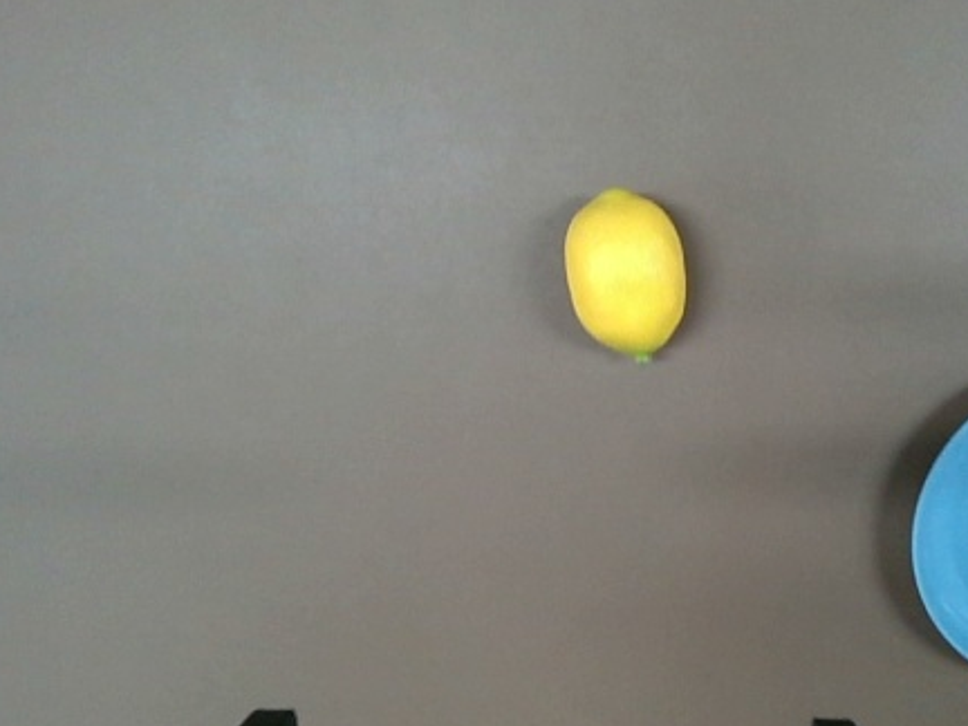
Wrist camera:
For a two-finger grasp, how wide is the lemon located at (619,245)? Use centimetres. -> Best guess: 6.0 centimetres.
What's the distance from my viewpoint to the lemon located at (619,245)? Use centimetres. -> 44.0 centimetres.
